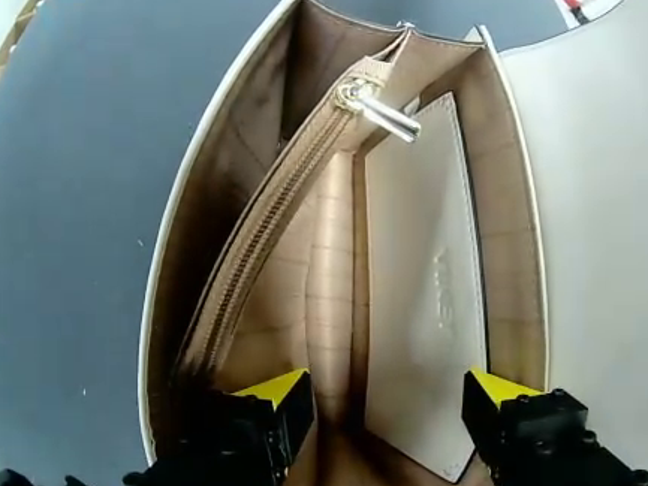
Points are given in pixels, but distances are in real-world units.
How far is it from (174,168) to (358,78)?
13.7 centimetres

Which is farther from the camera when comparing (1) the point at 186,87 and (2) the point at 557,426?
(1) the point at 186,87

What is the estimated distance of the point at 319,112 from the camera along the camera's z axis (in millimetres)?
74

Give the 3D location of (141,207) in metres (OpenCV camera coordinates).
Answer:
(-0.108, -0.021, 0.163)

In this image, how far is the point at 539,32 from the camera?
29.3 cm

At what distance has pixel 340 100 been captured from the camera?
2.90 inches

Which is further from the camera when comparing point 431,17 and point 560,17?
point 560,17

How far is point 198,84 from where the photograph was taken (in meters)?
0.177

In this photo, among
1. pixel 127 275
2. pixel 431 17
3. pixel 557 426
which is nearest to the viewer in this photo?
pixel 557 426

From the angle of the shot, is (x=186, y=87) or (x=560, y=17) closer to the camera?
(x=186, y=87)

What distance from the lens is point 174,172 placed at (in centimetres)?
17.0

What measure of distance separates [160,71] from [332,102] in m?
0.172

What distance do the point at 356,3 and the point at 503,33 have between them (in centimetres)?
18.8

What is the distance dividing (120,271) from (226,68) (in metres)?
0.141

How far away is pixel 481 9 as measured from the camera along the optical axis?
0.260 meters

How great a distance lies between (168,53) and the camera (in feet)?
0.566

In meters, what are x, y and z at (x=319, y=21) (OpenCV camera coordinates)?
(-0.005, -0.071, 0.084)

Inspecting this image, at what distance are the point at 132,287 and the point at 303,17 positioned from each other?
0.518ft

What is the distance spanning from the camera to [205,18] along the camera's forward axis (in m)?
0.181

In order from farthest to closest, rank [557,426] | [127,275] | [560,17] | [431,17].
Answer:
1. [560,17]
2. [431,17]
3. [127,275]
4. [557,426]

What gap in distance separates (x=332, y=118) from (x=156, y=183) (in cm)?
13.7

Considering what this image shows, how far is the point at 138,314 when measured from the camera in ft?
0.514

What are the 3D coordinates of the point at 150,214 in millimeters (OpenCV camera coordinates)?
(-102, -17, 164)
